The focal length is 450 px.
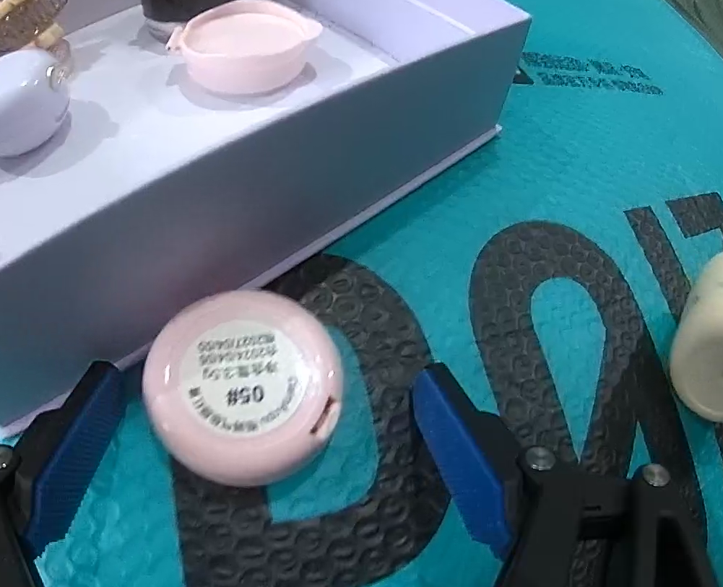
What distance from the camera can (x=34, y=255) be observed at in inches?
2.56

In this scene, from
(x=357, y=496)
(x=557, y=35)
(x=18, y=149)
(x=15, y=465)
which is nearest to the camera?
(x=15, y=465)

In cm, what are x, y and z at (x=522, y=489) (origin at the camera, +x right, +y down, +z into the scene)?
(3.1, 3.7, 7.4)

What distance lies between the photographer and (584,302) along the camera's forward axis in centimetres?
15.4

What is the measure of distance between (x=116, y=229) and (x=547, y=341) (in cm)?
13.4

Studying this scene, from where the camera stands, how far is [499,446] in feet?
0.276

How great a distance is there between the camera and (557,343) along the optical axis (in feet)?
0.473

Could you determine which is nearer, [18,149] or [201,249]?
[201,249]

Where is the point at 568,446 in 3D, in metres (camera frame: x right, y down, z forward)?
(0.069, 0.050, 0.127)

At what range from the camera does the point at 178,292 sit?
10.6 cm

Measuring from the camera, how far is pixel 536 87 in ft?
0.713

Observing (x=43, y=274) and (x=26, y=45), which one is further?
(x=26, y=45)

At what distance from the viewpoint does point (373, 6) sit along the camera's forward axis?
0.184 metres

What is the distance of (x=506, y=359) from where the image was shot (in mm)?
138

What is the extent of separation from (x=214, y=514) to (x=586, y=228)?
0.564ft

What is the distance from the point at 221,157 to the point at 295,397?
0.055 m

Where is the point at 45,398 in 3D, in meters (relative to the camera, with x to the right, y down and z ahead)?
(-0.084, 0.032, 0.097)

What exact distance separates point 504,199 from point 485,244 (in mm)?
26

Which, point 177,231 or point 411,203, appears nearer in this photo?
point 177,231

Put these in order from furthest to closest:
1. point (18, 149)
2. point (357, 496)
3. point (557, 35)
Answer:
point (557, 35)
point (18, 149)
point (357, 496)

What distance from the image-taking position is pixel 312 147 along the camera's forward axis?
0.102m

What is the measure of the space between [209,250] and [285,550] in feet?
0.263

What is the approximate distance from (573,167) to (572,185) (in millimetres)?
13
